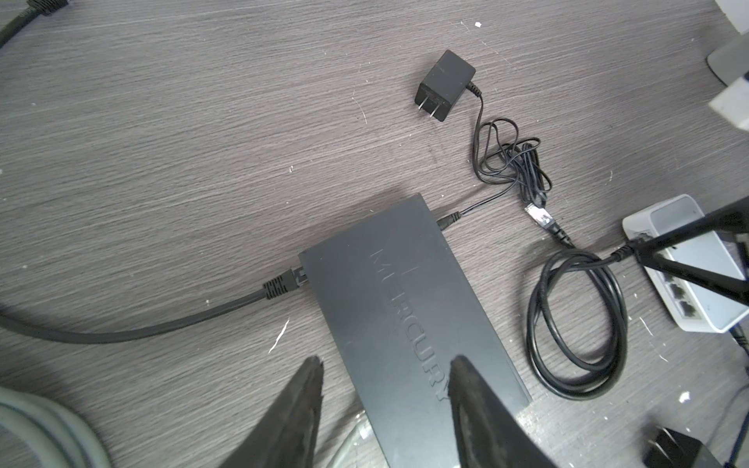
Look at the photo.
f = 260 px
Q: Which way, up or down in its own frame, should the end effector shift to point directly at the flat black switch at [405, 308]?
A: down
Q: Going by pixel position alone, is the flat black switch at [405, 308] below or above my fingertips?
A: above
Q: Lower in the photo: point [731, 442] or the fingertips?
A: point [731, 442]
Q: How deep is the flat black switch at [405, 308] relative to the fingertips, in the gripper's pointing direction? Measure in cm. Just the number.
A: 8.0
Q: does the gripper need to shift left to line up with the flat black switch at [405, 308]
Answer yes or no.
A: no
